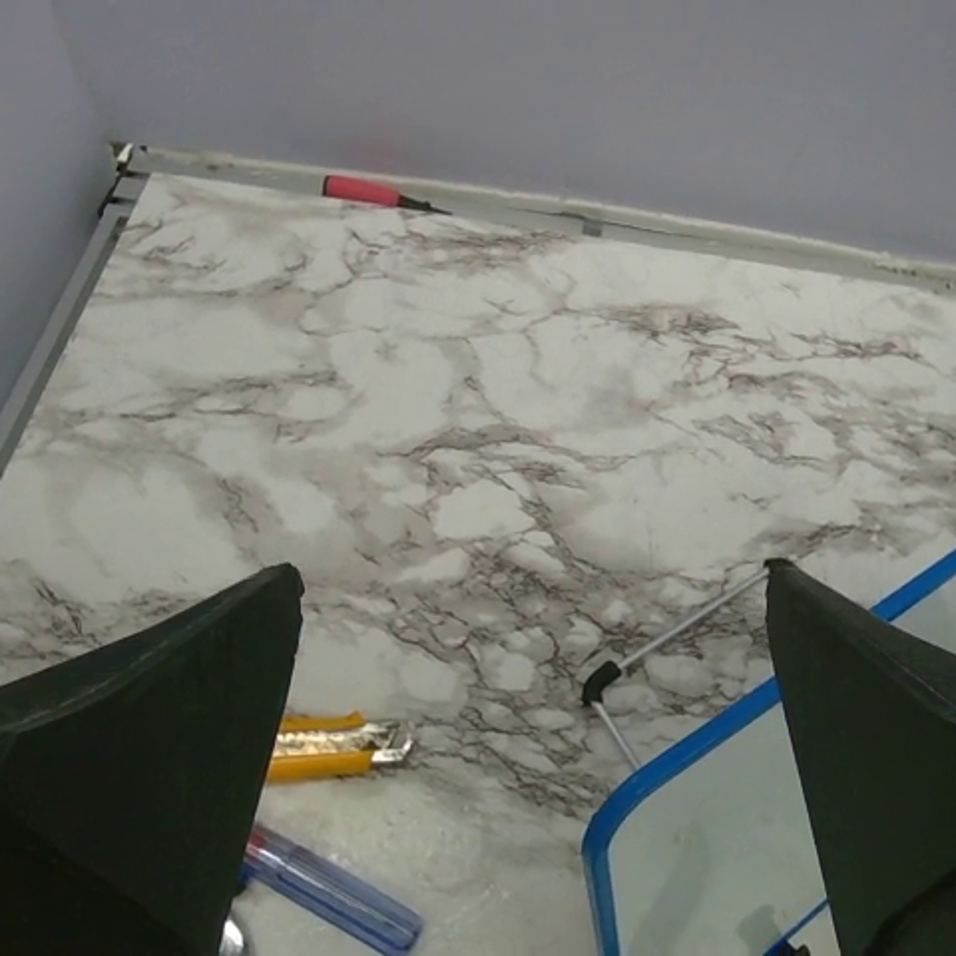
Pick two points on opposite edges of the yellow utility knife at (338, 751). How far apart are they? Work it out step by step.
True size ≈ 2.7 cm
Edge pixels: (336, 717), (341, 775)
Size in pixels = sqrt((341 - 336)^2 + (775 - 717)^2) = 58 px
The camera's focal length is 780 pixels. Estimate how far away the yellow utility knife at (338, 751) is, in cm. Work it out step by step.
Distance from the camera = focal length * true size / size in pixels = 780 * 2.7 / 58 = 36.3 cm
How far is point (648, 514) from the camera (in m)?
0.478
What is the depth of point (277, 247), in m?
0.543
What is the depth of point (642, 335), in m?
0.553
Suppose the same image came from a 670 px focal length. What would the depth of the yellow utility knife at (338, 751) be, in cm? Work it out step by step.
Distance from the camera = focal length * true size / size in pixels = 670 * 2.7 / 58 = 31.2 cm
